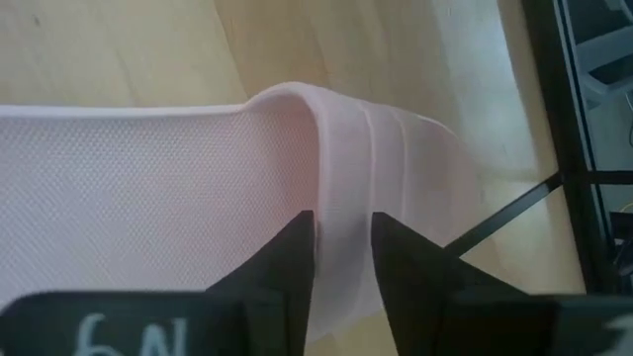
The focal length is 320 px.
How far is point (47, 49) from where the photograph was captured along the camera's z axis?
12.6 centimetres

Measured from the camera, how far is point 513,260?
9.56 inches

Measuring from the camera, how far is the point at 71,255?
12.8 centimetres

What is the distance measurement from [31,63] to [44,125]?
0.024 metres

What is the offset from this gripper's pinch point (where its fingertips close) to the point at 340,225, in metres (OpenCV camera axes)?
(-0.001, -0.001, 0.004)

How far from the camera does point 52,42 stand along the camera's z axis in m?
0.126

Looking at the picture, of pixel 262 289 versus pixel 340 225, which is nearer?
pixel 262 289

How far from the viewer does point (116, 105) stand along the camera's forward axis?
5.33 inches

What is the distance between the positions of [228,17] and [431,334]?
0.157 m

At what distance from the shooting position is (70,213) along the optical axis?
0.421 feet

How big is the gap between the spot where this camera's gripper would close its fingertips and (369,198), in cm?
2.4

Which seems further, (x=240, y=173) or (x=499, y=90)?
(x=499, y=90)

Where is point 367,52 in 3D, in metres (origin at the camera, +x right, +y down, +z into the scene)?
(0.031, -0.073, 0.189)

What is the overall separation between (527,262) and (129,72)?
0.297 m

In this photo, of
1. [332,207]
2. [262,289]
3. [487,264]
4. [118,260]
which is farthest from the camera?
[487,264]

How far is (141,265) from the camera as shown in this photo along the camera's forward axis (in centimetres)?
13.9

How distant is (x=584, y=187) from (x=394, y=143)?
22.2 cm

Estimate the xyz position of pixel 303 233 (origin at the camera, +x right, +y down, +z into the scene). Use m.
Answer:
(-0.003, 0.016, 0.085)

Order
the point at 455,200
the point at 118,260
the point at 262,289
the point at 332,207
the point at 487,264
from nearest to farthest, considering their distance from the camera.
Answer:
the point at 262,289, the point at 332,207, the point at 118,260, the point at 455,200, the point at 487,264

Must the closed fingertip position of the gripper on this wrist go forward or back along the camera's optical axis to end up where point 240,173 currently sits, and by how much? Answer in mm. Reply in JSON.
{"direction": "forward", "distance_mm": 48}

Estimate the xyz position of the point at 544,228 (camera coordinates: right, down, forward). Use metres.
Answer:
(0.189, 0.044, 0.260)

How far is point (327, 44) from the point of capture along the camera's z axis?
7.02 inches

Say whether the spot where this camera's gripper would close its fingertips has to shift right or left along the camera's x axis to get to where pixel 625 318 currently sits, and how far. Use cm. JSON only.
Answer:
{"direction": "right", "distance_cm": 2.2}

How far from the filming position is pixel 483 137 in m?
0.231

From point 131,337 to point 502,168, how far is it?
26.2 cm

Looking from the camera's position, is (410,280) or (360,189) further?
(360,189)

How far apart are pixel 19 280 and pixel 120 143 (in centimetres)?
6.3
